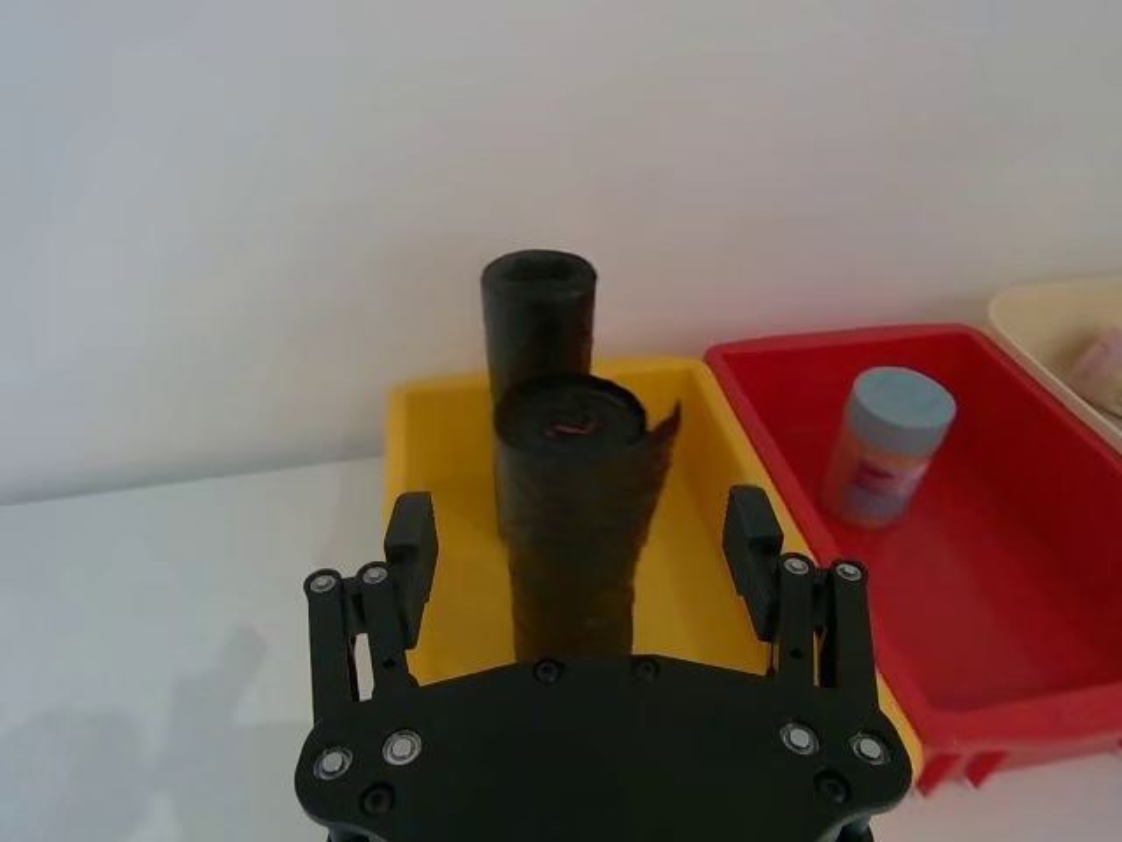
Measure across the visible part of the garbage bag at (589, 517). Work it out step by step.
Actual size ≈ 4.9 cm
Endpoints: (500, 517), (651, 517)
Size in the image = 651 - 500 = 151 px
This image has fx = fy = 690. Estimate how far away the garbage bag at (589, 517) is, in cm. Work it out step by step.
Depth = focal length · actual size / size in the image = 690 · 4.9 / 151 = 22.4 cm
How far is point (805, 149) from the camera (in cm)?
38.5
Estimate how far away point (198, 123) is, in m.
0.311
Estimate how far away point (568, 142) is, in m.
0.354
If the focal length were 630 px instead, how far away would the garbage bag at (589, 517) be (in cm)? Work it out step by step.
Depth = focal length · actual size / size in the image = 630 · 4.9 / 151 = 20.4 cm
